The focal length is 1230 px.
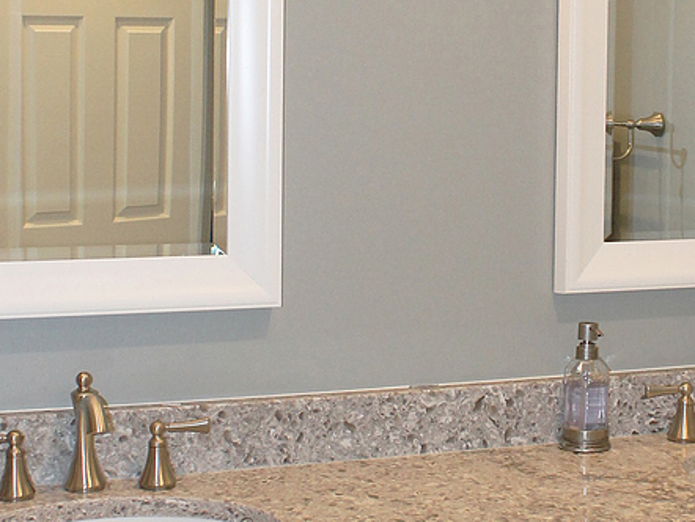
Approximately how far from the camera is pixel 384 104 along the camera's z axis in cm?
178

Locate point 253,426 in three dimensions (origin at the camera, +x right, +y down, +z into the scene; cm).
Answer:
(-13, 23, 173)

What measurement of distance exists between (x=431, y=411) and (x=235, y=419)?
0.29 m

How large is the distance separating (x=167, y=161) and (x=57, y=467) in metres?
0.43

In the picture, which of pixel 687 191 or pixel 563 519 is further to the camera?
pixel 687 191

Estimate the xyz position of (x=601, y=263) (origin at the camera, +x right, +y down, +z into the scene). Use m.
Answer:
(0.39, 0.00, 1.87)

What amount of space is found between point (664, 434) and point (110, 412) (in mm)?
849

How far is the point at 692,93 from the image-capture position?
192 cm

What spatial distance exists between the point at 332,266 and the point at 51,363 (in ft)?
1.34

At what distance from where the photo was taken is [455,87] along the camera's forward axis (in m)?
1.81

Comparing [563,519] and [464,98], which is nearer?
[563,519]

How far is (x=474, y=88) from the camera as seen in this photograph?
181 cm

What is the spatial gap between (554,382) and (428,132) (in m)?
0.43

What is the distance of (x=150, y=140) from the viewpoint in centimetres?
168

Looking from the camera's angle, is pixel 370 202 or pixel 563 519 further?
pixel 370 202

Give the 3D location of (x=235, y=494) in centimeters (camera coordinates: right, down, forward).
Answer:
(-15, 30, 161)

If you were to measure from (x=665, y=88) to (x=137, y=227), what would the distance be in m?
0.84

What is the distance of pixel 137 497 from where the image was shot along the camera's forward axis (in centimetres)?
160

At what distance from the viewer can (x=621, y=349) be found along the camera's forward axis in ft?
6.31

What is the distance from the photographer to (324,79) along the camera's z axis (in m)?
1.75

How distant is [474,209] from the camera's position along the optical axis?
1832 millimetres
